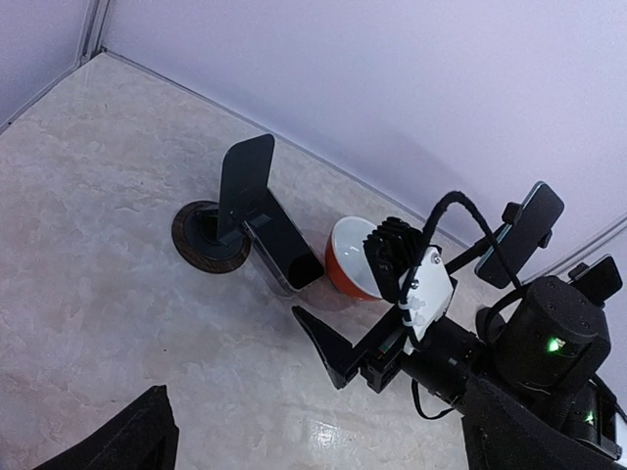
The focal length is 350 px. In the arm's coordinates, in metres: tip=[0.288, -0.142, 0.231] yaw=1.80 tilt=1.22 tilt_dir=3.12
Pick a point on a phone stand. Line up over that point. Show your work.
Phone stand: pixel (206, 244)
Going straight down, the gripper lands at: (170, 440)
Offset right in the image ~ 0.002 m
Offset up in the image ~ 0.202 m
Image right, in the arm's axes = (cos(yaw), sin(yaw)) = (cos(1.80), sin(1.80)) = (-0.227, 0.974)
Image up, in the arm's axes = (-sin(yaw), cos(yaw)) = (-0.974, -0.227)
Move = offset right * image right + offset up * image up = 0.002 * (-0.227, 0.974) + 0.202 * (-0.974, -0.227) = (-0.197, -0.044) m
Goal = tip + move = (0.288, -0.142) + (-0.197, -0.044) = (0.091, -0.186) m
Distance to move = sqrt((-0.197)**2 + (-0.044)**2) = 0.202 m
Already lined up (within 0.02 m)? 0.202 >= 0.02, so no
